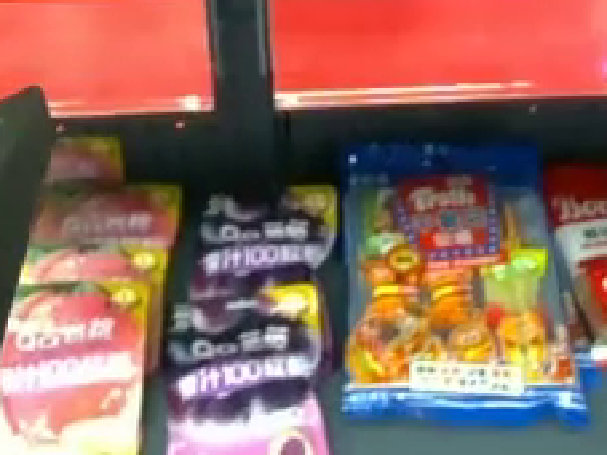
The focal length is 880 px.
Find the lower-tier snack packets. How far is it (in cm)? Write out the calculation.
Location: (450, 282)
Opposite edges: (348, 285), (562, 285)
Apparent span = 562 - 348 = 214 px
Actual span ≈ 15.5 cm
Distance = focal length × actual span / apparent span = 880 × 15.5 / 214 = 63.7 cm
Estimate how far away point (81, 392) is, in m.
0.59
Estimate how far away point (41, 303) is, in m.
0.62
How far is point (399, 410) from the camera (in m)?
0.58
